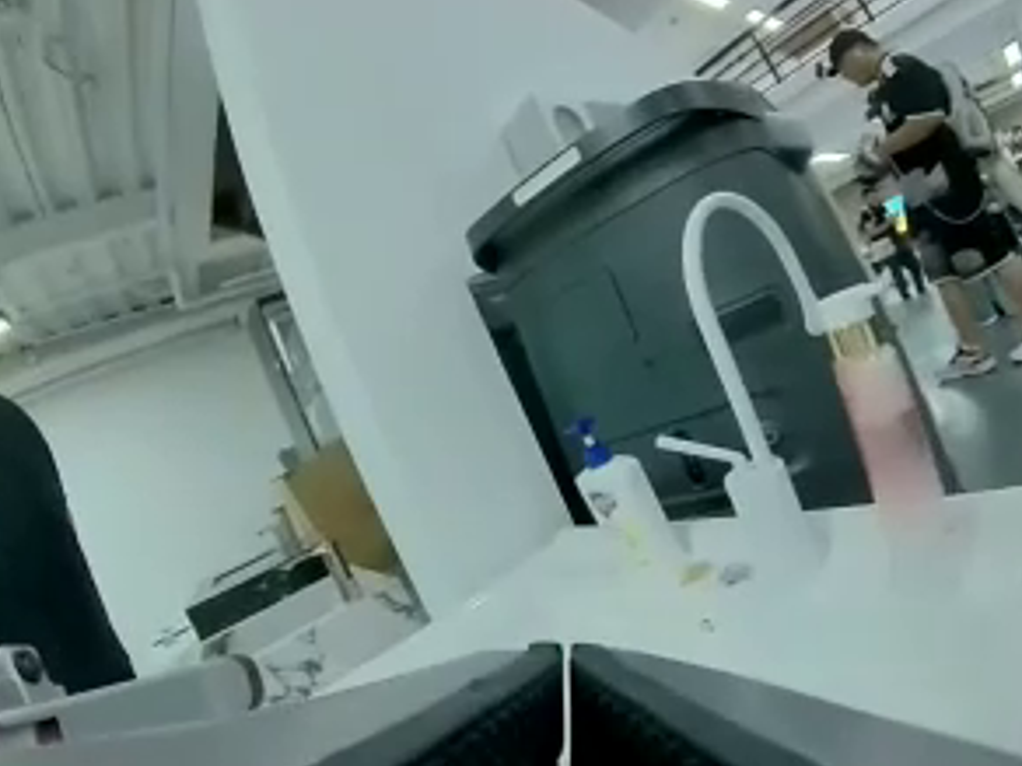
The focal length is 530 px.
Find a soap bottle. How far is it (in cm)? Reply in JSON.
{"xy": [614, 487], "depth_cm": 58.2}
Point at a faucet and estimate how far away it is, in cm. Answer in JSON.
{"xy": [761, 494], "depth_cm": 44.5}
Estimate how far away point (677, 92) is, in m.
0.639
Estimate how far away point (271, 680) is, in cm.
80.8
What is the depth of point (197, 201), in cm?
238.1
